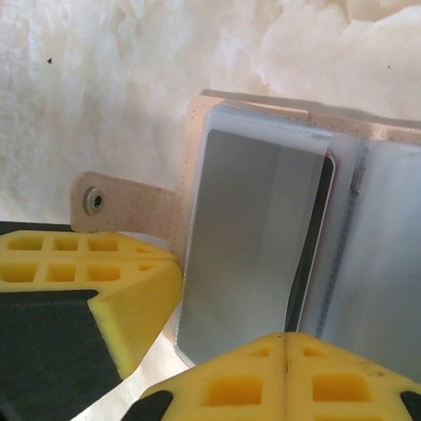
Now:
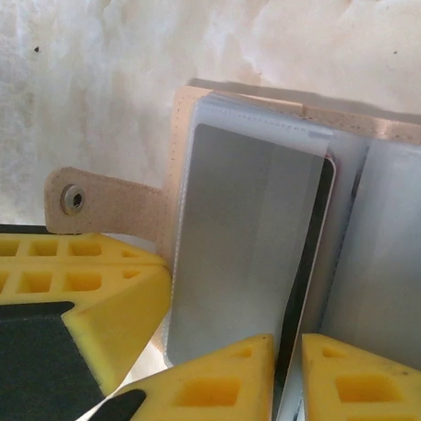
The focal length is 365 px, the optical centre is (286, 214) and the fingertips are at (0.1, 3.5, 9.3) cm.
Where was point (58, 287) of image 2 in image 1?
[82, 277]
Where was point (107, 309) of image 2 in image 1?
[126, 297]
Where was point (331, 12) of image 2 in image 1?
[333, 31]
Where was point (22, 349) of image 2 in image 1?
[55, 330]
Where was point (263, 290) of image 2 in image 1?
[269, 283]
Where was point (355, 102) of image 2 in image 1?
[354, 110]
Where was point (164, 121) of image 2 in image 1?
[177, 127]
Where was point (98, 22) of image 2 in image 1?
[112, 37]
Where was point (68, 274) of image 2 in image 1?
[90, 266]
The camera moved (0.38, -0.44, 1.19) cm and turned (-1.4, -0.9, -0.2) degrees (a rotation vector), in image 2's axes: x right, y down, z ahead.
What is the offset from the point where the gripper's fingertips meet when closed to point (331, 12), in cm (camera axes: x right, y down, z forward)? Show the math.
Same point in image 1: (333, 31)
Lens distortion: small
Without the rotation = (333, 31) rotated by (1.4, 0.9, 0.2) degrees = (340, 19)
Parallax in x = 340 - 331 = 9 px, too small to triangulate
Depth: about 9.3 cm
Right of the camera = (x - centre x) * depth / focal length = (331 - 286) * 9.3 / 365 = 1.1 cm
Down from the camera = (y - centre y) * depth / focal length = (12 - 214) * 9.3 / 365 = -5.1 cm
From the fingertips = (right, down, depth) - fingertips = (1.1, -5.1, 9.3) - (0.1, 3.5, 9.3) = (1.0, -8.6, 0.0) cm
Between the fingers? no
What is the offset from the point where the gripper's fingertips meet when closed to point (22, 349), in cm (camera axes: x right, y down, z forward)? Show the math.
Same point in image 1: (55, 330)
Lens distortion: small
Without the rotation = (55, 330) rotated by (1.4, 0.9, 0.2) degrees = (64, 318)
Parallax in x = 64 - 22 = 42 px
Pixels from centre = 64 - 286 = -222 px
Depth = (focal length * move right - pixels from centre * move ahead) / parallax = (365 * 0.38 - (-222) * 1.19) / 42 = (138.7 - (-264.18)) / 42 = 402.88 / 42 = 9.6 cm
Right of the camera: about -7.1 cm
Down from the camera: about 3.6 cm
From the fingertips = (right, down, depth) - fingertips = (-7.1, 3.6, 9.6) - (0.1, 3.5, 9.3) = (-7.2, 0.1, 0.3) cm
Between the fingers? no
